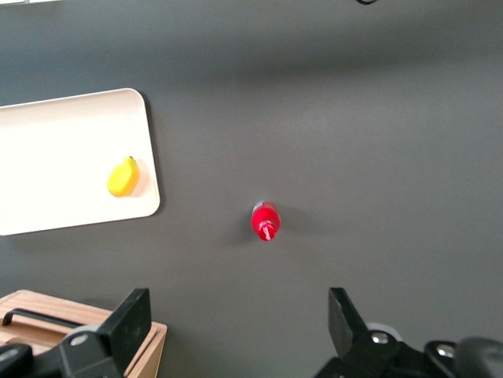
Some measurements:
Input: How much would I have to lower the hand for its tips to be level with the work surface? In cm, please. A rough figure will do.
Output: 49
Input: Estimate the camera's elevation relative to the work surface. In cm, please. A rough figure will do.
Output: 64
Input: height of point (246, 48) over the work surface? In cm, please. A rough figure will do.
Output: 0
